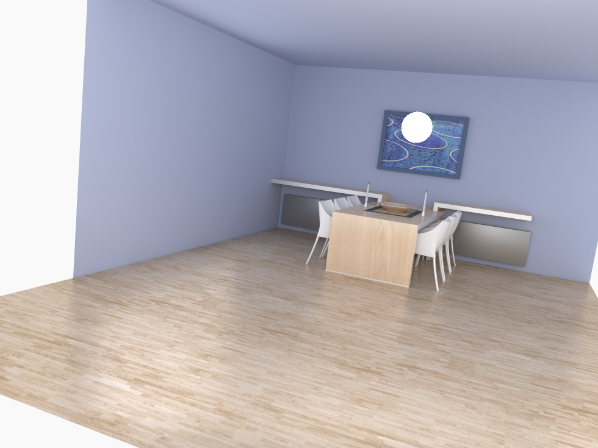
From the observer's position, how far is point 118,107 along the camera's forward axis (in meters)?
5.22

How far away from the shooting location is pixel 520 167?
769 cm

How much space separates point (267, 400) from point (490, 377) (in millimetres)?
1690

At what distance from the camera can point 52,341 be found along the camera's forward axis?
3.59 meters

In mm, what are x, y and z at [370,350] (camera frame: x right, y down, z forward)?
(540, 951, 4079)

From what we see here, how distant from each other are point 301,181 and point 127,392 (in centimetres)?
615

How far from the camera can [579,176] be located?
741cm

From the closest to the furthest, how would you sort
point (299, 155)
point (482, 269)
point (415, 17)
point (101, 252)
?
point (415, 17) → point (101, 252) → point (482, 269) → point (299, 155)

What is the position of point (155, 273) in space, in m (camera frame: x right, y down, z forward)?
(-1.46, 0.50, 5.50)

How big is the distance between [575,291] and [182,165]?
16.9 feet

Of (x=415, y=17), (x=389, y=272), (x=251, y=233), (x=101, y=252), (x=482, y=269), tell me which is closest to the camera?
(x=415, y=17)

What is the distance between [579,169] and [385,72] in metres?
3.08

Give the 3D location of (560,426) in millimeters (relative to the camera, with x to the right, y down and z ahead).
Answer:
(1550, 1201, 3213)

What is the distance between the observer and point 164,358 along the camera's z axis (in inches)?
139

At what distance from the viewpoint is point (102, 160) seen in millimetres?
5129

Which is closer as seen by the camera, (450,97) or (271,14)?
(271,14)

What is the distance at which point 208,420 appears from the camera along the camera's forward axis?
2.83 m

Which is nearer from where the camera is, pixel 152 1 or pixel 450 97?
pixel 152 1

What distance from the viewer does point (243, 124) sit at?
7533 millimetres

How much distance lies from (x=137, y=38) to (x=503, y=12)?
3366mm

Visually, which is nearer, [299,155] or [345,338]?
[345,338]

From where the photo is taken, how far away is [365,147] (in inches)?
335

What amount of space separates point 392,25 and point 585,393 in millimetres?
3634
